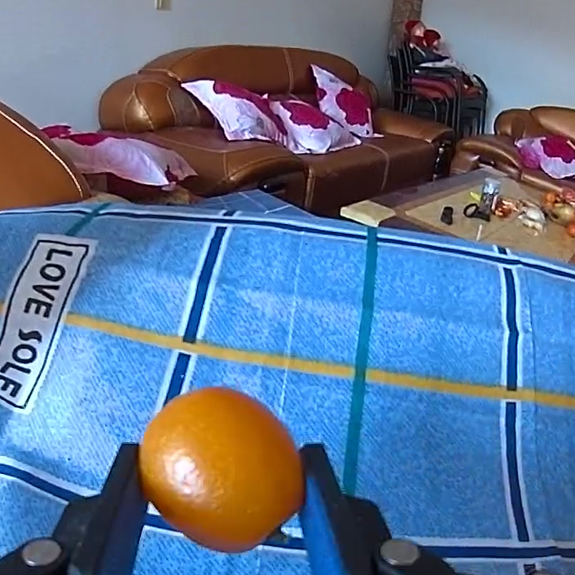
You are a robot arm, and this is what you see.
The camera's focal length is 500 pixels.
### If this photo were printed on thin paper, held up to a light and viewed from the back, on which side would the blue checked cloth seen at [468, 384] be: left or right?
left

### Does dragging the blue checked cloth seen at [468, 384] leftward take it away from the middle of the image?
no

